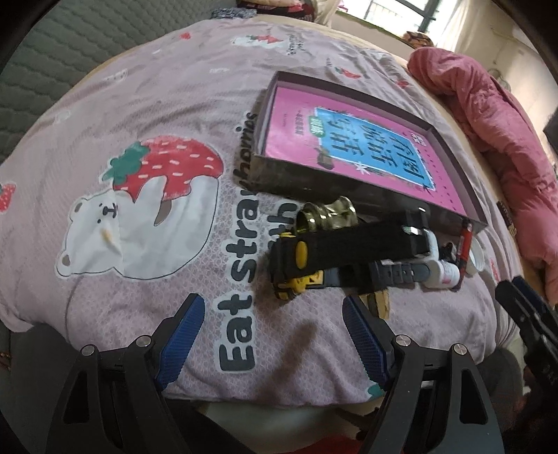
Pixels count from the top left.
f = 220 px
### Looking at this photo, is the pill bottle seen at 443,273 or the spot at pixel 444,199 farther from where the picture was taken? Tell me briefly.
Probably the spot at pixel 444,199.

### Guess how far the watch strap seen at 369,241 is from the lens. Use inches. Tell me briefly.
3.3 in or so.

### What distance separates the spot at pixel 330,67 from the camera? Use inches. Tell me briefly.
That's 14.3 in.

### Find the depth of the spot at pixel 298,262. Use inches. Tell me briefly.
Somewhere near 4.2 in.

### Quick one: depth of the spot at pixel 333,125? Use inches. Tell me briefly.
Estimated at 8.8 in.

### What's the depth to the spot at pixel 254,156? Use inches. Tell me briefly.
The depth is 5.5 in.

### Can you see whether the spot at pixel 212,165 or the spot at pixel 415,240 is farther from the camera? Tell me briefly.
The spot at pixel 212,165 is farther.

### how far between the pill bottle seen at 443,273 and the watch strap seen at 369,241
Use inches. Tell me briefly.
That's roughly 4.8 in.

